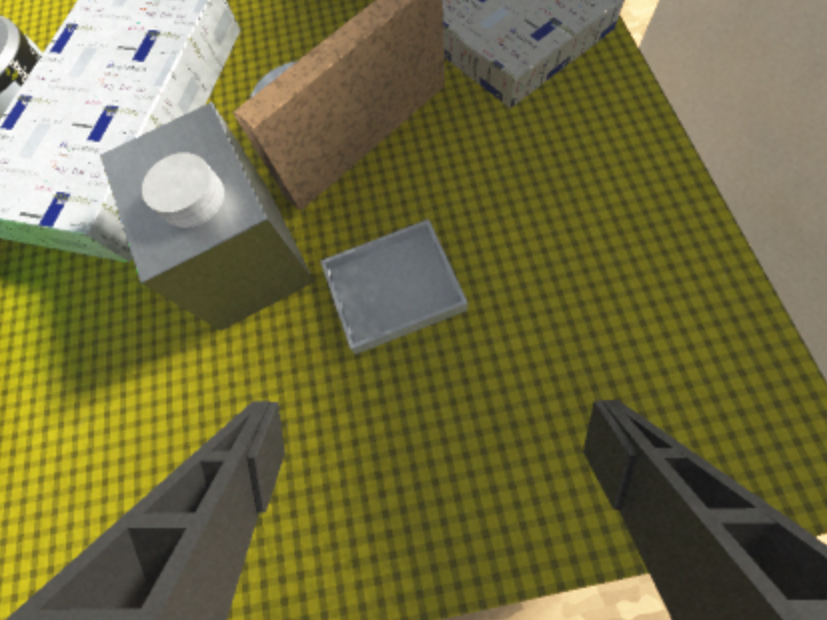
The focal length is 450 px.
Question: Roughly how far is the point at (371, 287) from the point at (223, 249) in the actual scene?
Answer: Approx. 9 centimetres.

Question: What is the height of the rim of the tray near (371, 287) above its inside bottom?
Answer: Approx. 1 centimetre.

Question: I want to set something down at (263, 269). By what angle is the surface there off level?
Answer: Approx. 90°.

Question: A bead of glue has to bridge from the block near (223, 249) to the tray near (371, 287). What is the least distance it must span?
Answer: Approx. 1 centimetre.

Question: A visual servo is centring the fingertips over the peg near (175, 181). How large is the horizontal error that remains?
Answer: Approx. 16 centimetres.

